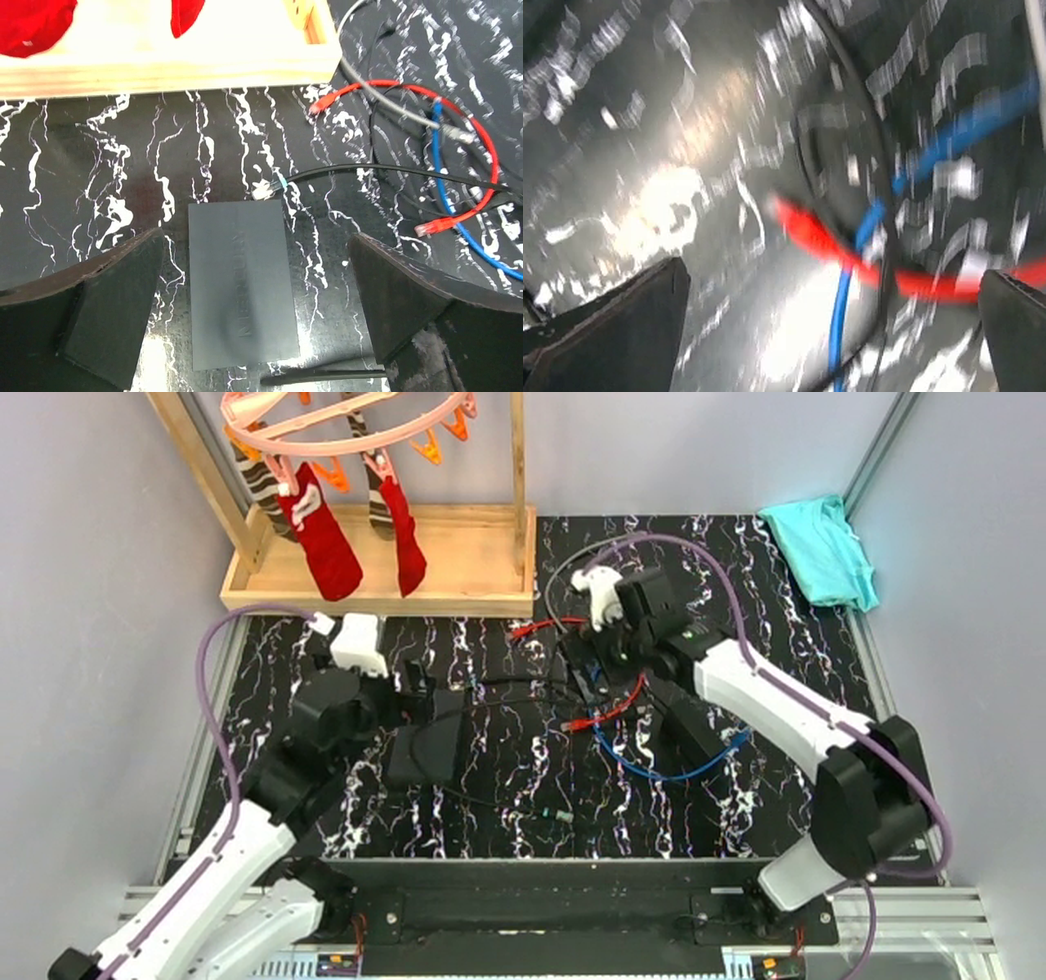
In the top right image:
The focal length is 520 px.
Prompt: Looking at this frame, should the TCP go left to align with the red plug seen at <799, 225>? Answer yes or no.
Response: Yes.

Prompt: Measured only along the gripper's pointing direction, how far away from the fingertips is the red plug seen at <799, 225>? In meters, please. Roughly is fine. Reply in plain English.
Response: In the gripper's forward direction, the gap from the tips to the red plug seen at <799, 225> measures 0.09 m.

